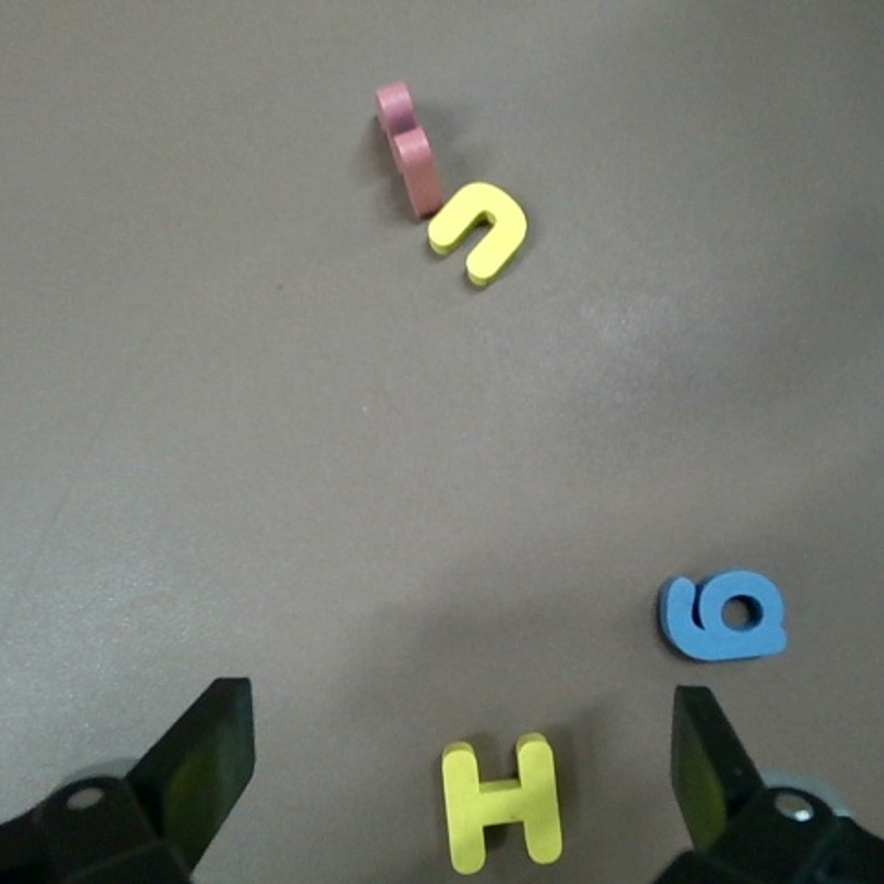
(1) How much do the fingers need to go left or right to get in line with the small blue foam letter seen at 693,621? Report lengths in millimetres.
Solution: right by 61
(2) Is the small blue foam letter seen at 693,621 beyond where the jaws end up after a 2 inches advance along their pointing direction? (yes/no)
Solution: no
